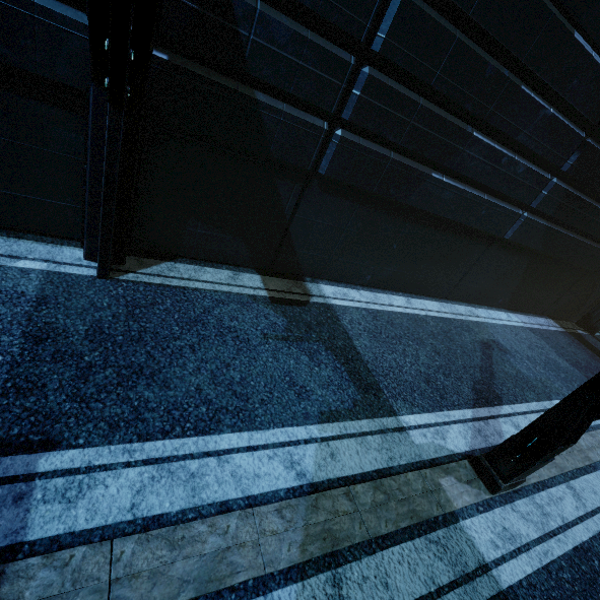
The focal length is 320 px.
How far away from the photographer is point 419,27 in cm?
490

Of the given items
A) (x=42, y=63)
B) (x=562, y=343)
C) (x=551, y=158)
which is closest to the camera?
(x=42, y=63)

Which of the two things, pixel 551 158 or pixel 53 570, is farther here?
pixel 551 158

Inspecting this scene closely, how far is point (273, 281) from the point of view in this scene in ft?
22.8

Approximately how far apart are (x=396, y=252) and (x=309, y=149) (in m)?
3.67

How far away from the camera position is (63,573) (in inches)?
93.4

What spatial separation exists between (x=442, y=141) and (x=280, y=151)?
319 centimetres

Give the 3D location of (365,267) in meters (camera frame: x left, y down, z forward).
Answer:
(-1.62, -0.79, 8.07)

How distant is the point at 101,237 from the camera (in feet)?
14.9

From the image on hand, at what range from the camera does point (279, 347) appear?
5373 millimetres

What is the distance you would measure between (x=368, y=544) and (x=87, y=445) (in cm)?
310

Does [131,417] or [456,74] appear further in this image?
[456,74]

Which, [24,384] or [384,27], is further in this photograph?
[384,27]

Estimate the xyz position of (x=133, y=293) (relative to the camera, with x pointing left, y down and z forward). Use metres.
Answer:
(2.58, -0.09, 4.98)

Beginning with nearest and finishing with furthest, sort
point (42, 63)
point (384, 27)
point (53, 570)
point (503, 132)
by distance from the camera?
point (53, 570), point (42, 63), point (384, 27), point (503, 132)

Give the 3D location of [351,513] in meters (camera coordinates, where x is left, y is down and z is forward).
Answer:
(-0.58, 2.42, 3.64)

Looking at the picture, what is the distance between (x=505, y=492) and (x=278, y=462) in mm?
3602

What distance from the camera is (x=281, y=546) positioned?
3097 millimetres

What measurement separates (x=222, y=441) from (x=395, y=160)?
18.4 feet

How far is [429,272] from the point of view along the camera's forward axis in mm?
9046

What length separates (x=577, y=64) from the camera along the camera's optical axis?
6168 millimetres

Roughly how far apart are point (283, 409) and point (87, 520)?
2365 mm

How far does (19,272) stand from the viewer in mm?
4427
